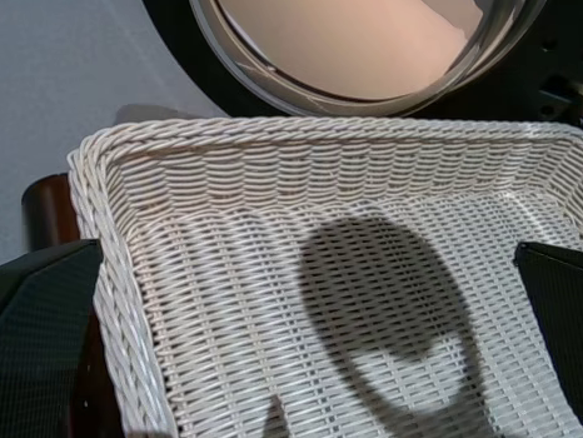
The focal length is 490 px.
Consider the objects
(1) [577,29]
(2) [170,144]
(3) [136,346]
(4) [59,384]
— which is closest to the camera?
(4) [59,384]

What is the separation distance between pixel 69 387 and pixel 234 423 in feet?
0.568

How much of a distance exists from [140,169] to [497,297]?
27.3 centimetres

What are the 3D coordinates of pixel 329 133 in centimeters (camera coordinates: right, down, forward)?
(2.4, -5.5, 31.9)

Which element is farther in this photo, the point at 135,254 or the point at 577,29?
the point at 577,29

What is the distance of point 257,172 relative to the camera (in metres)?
0.312

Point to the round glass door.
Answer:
[369,5]

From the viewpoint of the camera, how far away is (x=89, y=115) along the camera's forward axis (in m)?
0.733

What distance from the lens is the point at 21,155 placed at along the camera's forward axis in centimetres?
65.9

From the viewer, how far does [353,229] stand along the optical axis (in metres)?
0.356

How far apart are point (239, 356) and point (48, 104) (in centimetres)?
62.3

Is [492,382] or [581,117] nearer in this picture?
[492,382]

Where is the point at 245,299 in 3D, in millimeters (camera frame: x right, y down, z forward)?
(-27, 48, 289)

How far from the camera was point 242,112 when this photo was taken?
50.8 cm

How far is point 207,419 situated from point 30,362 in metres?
0.184

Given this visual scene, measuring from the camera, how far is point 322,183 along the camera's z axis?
13.71 inches

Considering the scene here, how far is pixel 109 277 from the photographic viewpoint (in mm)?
201

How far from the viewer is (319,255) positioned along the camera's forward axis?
33.1 centimetres
